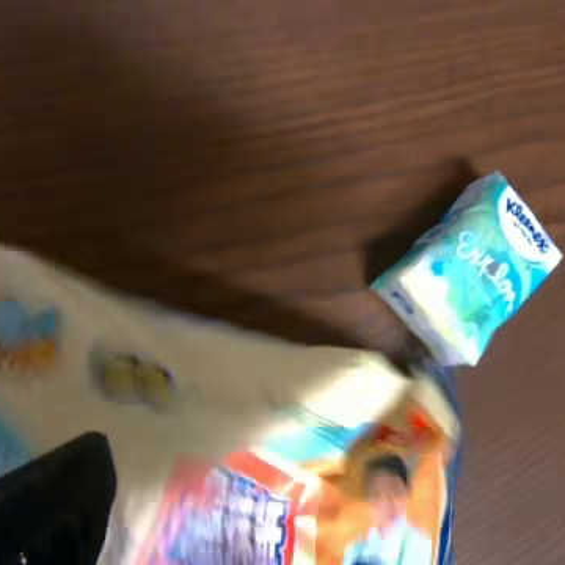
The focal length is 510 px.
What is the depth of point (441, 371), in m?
0.230
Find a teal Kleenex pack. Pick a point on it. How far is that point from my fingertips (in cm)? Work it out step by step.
Where the fingertips would meet: pixel (353, 464), depth ≈ 9.5 cm
Teal Kleenex pack: pixel (476, 266), depth ≈ 20.3 cm
Ahead = object depth - fingertip depth = 20.3 - 9.5 = 10.8 cm
Right of the fingertips ≈ 4.8 cm
Down from the fingertips ≈ -4.1 cm
Total distance = sqrt(ahead^2 + right^2 + down^2) = sqrt(10.8^2 + 4.8^2 + (-4.1)^2) = 12.5 cm
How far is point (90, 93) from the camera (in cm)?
18.9
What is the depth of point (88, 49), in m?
0.190
